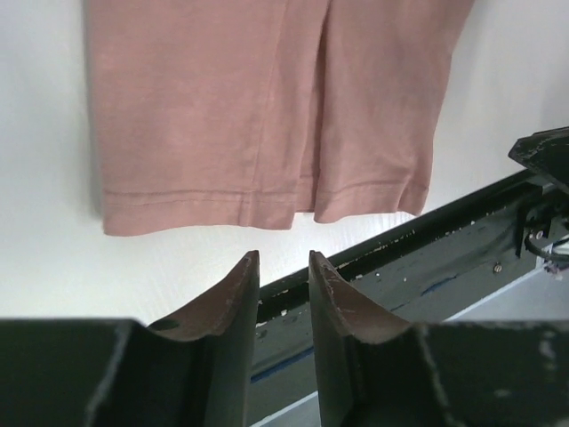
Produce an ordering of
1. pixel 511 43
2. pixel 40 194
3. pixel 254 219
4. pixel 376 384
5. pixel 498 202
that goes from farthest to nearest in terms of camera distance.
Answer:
1. pixel 498 202
2. pixel 511 43
3. pixel 254 219
4. pixel 40 194
5. pixel 376 384

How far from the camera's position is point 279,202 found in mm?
242

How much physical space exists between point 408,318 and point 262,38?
1.013 feet

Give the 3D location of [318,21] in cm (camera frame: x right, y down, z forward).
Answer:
(1.9, -11.4, 20.7)

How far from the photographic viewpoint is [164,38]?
18.3cm

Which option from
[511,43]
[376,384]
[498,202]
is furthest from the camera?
[498,202]

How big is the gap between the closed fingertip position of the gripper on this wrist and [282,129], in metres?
0.105

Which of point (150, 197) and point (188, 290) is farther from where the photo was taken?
point (188, 290)

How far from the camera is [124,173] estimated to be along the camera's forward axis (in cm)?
20.0

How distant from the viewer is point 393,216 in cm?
30.6

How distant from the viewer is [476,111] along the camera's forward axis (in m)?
0.293

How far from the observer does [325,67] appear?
220 millimetres

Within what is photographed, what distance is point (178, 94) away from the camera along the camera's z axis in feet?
0.643

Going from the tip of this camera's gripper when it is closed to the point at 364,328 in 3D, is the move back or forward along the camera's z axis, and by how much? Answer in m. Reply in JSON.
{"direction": "back", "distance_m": 0.081}

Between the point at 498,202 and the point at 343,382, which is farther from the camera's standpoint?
the point at 498,202

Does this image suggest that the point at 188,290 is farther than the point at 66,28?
Yes

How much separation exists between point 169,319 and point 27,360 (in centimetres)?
4.6

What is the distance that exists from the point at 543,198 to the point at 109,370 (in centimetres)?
45.5

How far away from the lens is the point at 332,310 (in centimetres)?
8.3

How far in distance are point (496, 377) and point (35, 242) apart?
0.239 meters

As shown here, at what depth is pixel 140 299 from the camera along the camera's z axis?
244mm

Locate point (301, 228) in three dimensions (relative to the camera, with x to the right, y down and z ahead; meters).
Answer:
(0.012, 0.013, 0.272)

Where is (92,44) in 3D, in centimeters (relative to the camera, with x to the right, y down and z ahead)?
(-9.8, -8.4, 17.2)

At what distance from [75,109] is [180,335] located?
0.557 feet

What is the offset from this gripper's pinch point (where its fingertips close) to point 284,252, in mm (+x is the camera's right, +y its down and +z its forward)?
(0, 14, 126)

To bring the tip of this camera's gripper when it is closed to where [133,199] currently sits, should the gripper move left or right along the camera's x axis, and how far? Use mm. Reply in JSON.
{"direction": "left", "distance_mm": 90}

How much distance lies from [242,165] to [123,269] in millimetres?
105
